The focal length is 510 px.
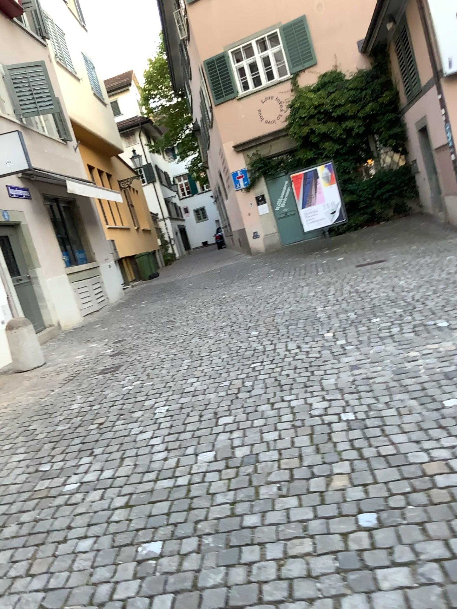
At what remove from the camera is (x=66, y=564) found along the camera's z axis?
7.48 feet

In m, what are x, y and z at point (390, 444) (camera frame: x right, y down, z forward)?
(0.85, 0.77, 2.65)

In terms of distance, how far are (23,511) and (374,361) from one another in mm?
2610

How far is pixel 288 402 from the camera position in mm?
3508

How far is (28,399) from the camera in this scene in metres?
4.89

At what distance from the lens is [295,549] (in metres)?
2.02

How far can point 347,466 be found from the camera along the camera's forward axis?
2539 mm

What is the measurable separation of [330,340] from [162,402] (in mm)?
1661

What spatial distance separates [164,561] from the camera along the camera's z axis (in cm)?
214

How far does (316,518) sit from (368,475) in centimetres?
38

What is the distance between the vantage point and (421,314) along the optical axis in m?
4.79

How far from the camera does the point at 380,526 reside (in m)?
2.04

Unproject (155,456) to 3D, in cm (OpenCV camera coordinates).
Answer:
(-45, 98, 313)

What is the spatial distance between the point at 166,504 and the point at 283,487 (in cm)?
60

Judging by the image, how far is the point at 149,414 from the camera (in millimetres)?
3881

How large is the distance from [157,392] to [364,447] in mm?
2121

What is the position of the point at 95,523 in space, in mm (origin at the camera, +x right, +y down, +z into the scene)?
(-663, 1132, 2547)
